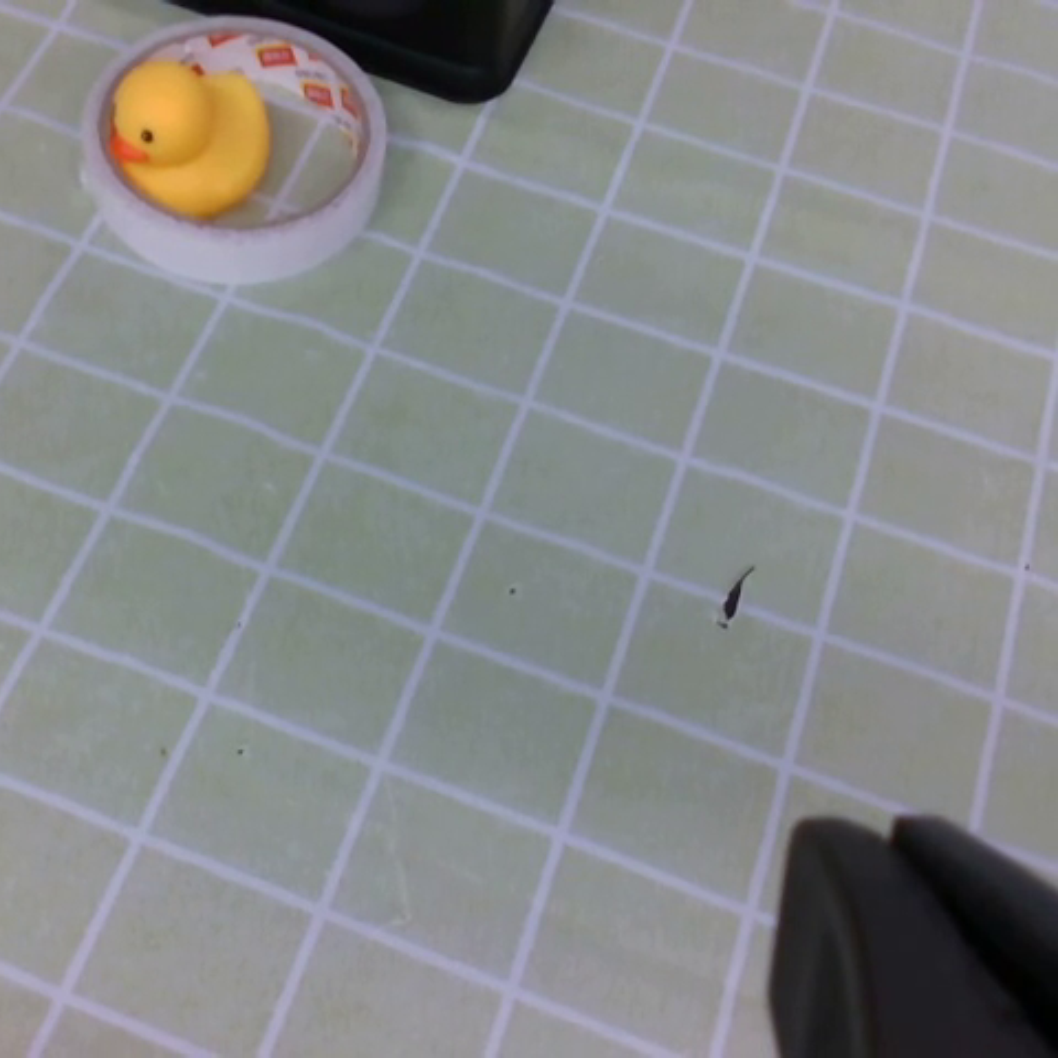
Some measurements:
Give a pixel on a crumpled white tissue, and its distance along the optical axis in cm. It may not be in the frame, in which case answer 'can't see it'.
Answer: can't see it
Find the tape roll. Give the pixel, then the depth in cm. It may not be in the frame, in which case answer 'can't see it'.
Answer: [311, 210], 40 centimeters
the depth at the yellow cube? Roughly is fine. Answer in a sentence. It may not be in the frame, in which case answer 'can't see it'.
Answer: can't see it
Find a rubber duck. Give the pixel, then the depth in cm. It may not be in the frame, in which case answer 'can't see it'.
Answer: [188, 133], 39 centimeters
